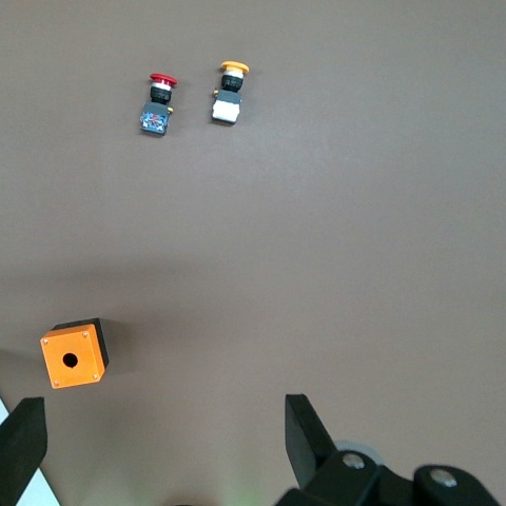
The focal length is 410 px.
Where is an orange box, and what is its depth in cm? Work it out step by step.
Position in the image: (74, 348)
Edges: (44, 360), (104, 348)
Apparent span = sqrt((104 - 44)**2 + (360 - 348)**2) = 61 px
True span ~ 8.6 cm
Depth = focal length * true span / apparent span = 410 * 8.6 / 61 = 57.8 cm
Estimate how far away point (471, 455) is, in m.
0.67
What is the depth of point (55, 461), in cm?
67.9
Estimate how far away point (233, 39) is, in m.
0.57
